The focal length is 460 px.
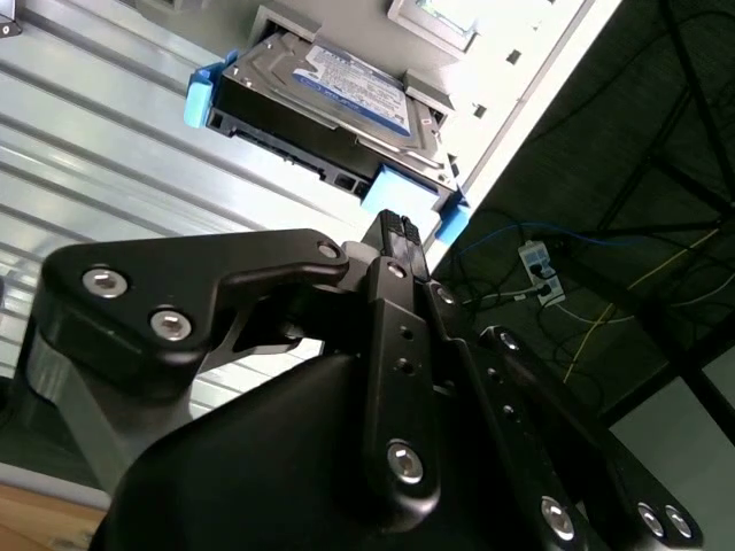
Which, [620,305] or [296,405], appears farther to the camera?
[620,305]

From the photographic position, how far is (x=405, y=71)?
0.973ft

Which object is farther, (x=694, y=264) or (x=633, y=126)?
(x=694, y=264)

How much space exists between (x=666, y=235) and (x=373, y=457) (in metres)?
1.493

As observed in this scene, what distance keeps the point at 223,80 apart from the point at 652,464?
6.033 feet

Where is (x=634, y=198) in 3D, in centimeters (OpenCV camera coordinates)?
(72.6, -20.3, 121.8)

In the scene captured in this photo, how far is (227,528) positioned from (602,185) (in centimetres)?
135.7

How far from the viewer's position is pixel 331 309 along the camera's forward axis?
11.2cm

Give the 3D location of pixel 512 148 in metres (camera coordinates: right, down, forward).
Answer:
(0.108, -0.091, 0.332)

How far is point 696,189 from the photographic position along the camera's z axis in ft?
3.286

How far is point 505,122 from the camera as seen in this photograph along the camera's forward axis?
328mm

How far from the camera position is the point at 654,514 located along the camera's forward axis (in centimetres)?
8.2

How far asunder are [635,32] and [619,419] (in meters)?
1.304

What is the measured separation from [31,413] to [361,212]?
301mm

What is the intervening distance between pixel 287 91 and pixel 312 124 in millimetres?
18

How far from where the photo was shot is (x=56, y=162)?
348 mm

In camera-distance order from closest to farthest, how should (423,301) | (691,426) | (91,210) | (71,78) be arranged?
(423,301), (71,78), (91,210), (691,426)

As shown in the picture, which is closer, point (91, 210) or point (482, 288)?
point (91, 210)

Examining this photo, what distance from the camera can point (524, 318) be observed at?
1462 millimetres

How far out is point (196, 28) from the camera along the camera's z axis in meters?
0.290

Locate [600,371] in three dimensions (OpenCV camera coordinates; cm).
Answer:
(81.8, 34.3, 157.6)

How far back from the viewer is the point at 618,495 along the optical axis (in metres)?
0.084

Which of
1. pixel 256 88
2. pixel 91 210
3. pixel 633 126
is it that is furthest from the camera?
pixel 633 126
